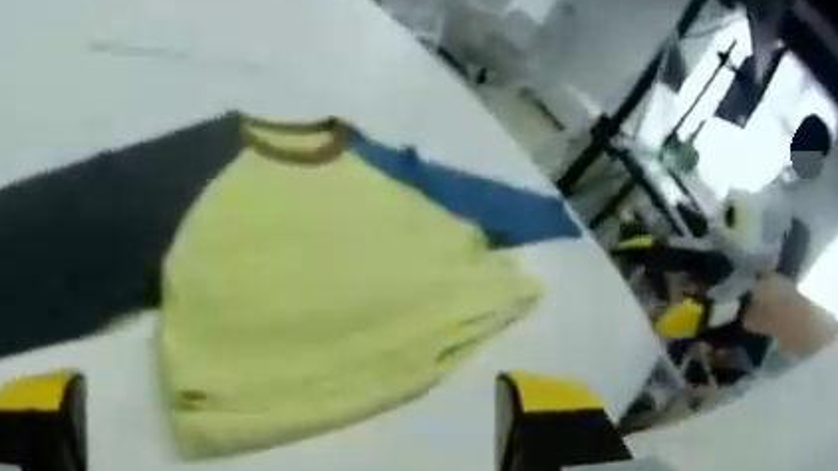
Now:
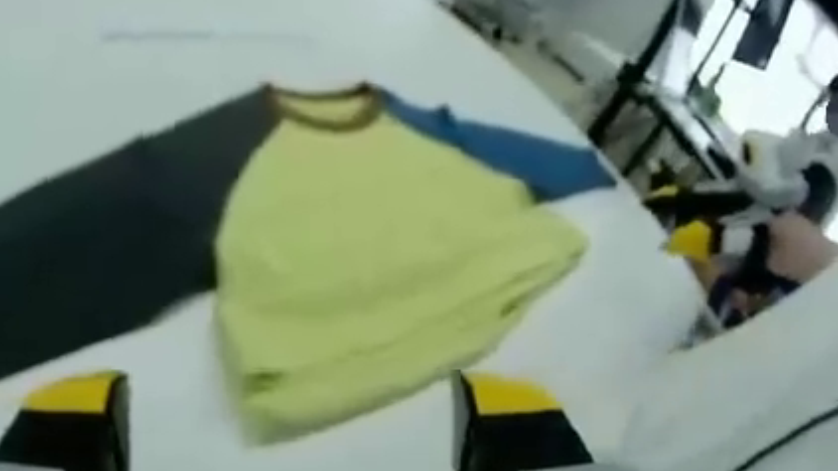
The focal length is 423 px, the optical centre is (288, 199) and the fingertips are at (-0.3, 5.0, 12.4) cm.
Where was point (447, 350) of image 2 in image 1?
[383, 388]
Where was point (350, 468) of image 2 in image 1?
out of view
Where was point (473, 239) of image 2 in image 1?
[423, 282]
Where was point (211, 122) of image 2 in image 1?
[176, 143]
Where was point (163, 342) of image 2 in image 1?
[104, 352]
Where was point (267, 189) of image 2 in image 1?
[221, 215]
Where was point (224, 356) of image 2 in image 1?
[161, 372]
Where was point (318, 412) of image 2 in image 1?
[248, 435]
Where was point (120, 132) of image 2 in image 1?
[88, 144]
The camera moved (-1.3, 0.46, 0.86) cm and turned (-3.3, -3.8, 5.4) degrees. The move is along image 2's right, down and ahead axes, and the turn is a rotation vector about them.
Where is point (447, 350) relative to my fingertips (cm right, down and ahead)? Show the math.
Same point in image 1: (383, 388)
Lens distortion: too large to triangulate
Depth by eye ≈ 25.3 cm
Right of the camera ≈ 10.6 cm
Down from the camera ≈ 10.0 cm
Offset = (right, down, depth) - fingertips = (10.6, 10.0, 25.3) - (-0.3, 5.0, 12.4) = (10.9, 5.0, 12.9) cm
Between the fingers? no
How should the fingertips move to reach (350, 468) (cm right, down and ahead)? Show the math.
Same point in image 1: out of view, so can't triangulate
Depth by eye ≈ 18.9 cm
Right of the camera ≈ 3.3 cm
Down from the camera ≈ 14.2 cm
Offset = (right, down, depth) - fingertips = (3.3, 14.2, 18.9) - (-0.3, 5.0, 12.4) = (3.6, 9.2, 6.5) cm
Between the fingers? no
